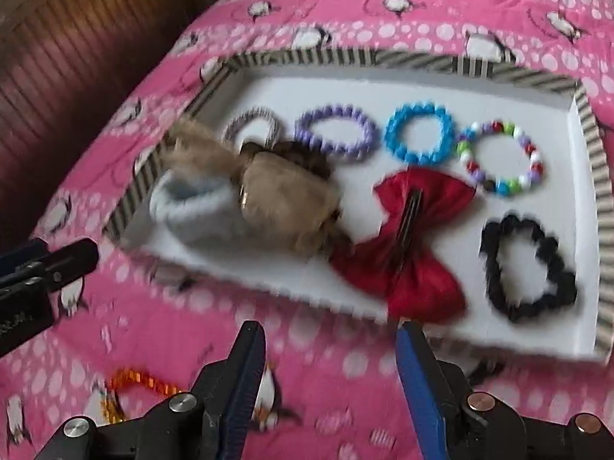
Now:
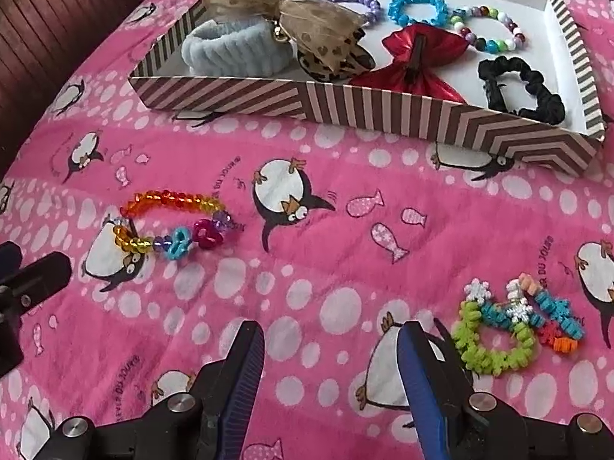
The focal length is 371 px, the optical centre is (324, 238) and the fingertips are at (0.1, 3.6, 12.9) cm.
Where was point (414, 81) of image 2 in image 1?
[399, 269]
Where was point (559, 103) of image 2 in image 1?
[570, 283]
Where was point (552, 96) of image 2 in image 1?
[564, 272]
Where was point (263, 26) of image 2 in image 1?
[229, 195]
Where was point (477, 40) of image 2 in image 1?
[485, 181]
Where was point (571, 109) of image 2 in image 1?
[585, 283]
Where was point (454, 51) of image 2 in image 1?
[454, 208]
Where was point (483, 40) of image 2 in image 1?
[492, 181]
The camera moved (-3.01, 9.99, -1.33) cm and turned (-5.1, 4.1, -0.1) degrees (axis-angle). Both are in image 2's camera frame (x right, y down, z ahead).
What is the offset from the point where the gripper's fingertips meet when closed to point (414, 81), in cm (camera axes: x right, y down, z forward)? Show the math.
Match in image 1: (399, 269)
Lens distortion: too large to triangulate
Estimated depth ~ 21.9 cm
Right of the camera ~ 5.8 cm
Down from the camera ~ -10.2 cm
Offset = (right, down, depth) - fingertips = (5.8, -10.2, 21.9) - (0.1, 3.6, 12.9) = (5.7, -13.8, 9.0) cm
If I closed now, would that point be between the fingertips? no
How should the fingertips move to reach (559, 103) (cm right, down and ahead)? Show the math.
Match in image 1: (570, 283)
Lens distortion: too large to triangulate
Estimated depth ~ 20.0 cm
Right of the camera ~ 15.8 cm
Down from the camera ~ -9.1 cm
Offset = (right, down, depth) - fingertips = (15.8, -9.1, 20.0) - (0.1, 3.6, 12.9) = (15.7, -12.7, 7.1) cm
If I closed now, would that point be between the fingertips? no
